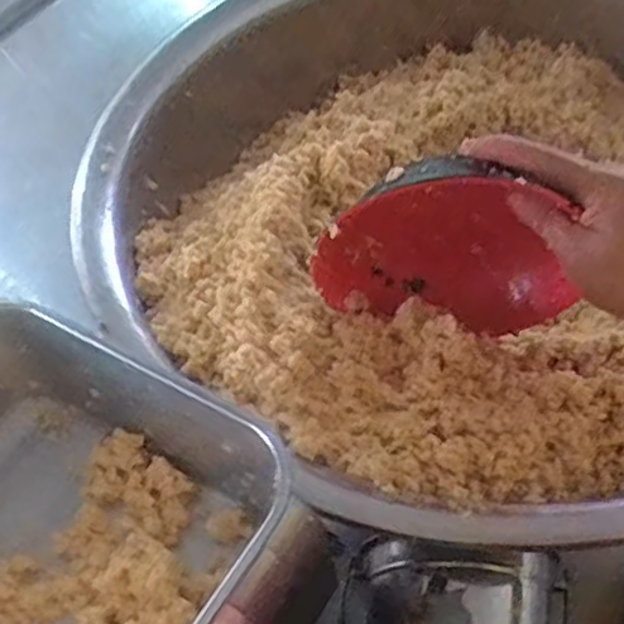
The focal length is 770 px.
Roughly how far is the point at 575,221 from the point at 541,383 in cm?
10.5

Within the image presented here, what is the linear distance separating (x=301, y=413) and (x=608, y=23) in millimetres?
565

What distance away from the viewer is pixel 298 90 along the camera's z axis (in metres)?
0.90

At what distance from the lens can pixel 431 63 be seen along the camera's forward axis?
782 mm

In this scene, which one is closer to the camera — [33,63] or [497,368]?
[497,368]

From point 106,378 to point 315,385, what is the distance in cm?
14.5

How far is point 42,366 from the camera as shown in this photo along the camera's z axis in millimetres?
415

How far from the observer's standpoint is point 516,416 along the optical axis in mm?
455

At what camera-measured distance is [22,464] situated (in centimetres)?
41.1

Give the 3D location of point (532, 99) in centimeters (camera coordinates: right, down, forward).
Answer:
(19.8, -18.7, 71.5)

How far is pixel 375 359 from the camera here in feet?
1.66

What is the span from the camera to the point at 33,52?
105.9 cm

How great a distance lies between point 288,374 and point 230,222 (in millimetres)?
155

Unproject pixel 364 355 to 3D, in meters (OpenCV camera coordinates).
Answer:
(0.034, 0.029, 0.501)

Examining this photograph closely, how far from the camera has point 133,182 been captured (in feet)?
2.11

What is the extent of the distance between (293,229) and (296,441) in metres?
0.17

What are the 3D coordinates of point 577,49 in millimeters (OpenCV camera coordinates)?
(258, -249, 777)

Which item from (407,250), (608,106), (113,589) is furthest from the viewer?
(608,106)

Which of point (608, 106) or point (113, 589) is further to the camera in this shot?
point (608, 106)

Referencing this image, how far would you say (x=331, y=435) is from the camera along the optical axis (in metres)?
0.47

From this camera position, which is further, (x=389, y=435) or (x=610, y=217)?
(x=389, y=435)

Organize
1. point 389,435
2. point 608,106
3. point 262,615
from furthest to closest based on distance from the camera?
point 608,106 > point 389,435 > point 262,615

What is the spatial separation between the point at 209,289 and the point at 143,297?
0.06 meters
